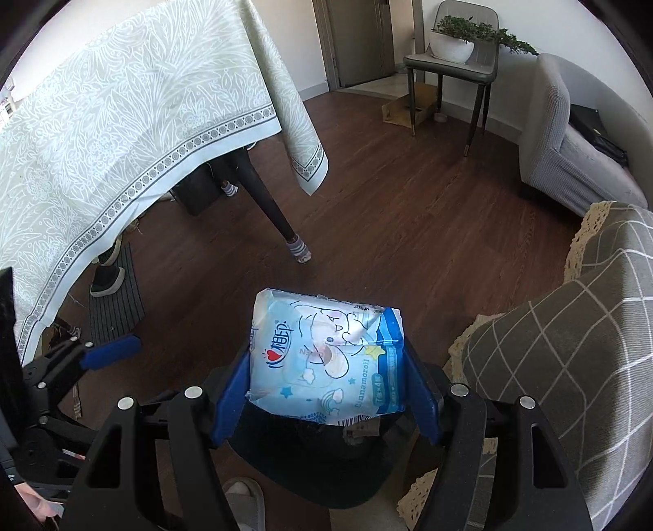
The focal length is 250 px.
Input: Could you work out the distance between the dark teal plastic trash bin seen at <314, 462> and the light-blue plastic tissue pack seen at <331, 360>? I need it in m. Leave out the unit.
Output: 0.407
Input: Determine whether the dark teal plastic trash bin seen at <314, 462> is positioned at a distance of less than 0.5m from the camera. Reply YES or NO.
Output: YES.
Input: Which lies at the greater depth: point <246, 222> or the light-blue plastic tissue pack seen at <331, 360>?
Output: point <246, 222>
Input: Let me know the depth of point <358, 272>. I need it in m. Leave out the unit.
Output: 0.700
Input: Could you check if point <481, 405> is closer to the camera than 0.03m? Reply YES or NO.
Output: NO.
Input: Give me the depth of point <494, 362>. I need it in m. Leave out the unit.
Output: 0.158
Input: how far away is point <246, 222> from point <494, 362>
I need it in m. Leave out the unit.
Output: 0.889
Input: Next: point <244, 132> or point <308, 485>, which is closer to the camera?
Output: point <308, 485>
